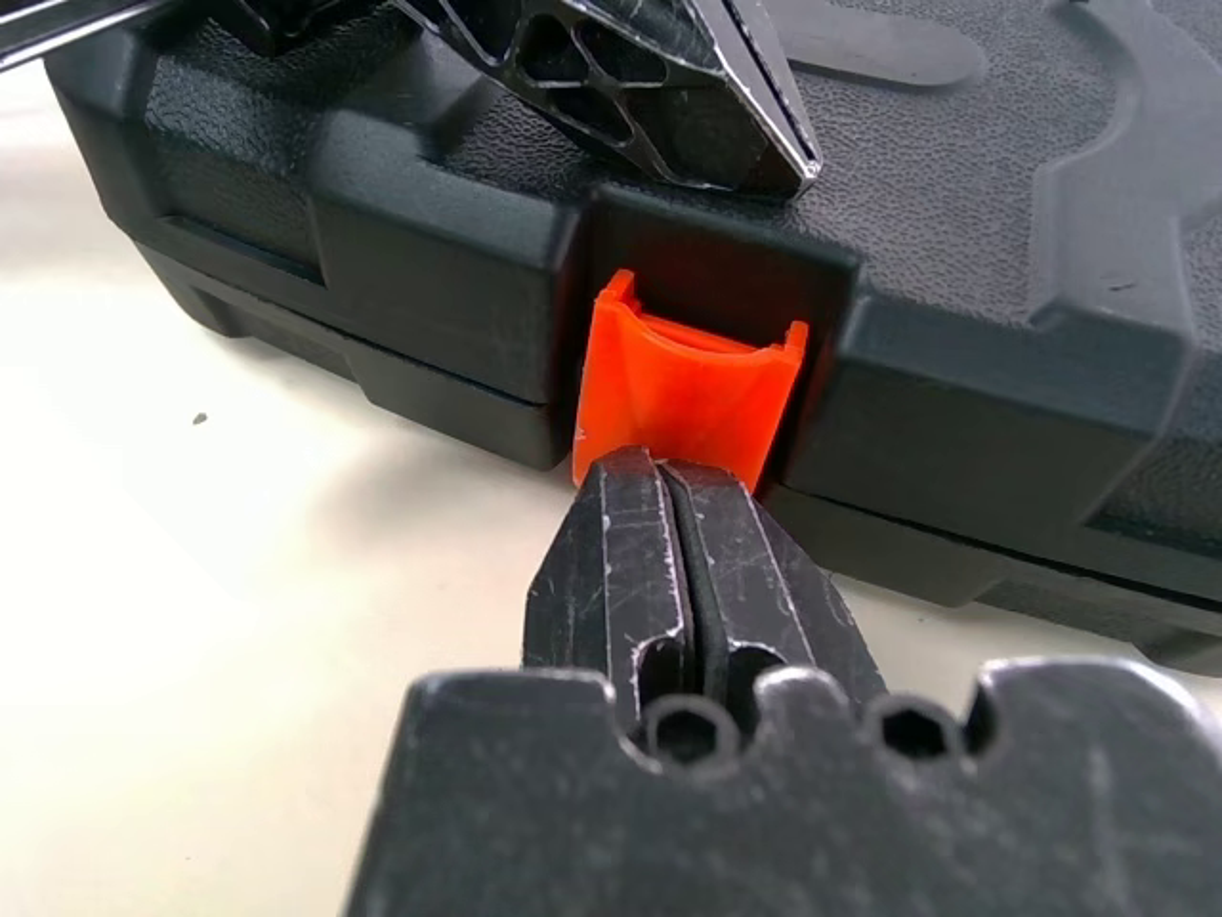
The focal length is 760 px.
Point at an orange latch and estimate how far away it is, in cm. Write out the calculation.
Location: (676, 390)
Endpoints: (585, 372), (776, 428)
Size in the image = √((776 − 585)² + (428 − 372)²) = 199 px
Real size ≈ 2.7 cm
Distance = focal length × real size / size in the image = 760 × 2.7 / 199 = 10.3 cm
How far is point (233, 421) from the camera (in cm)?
14.8
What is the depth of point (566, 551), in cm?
7.2
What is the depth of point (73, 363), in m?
0.156
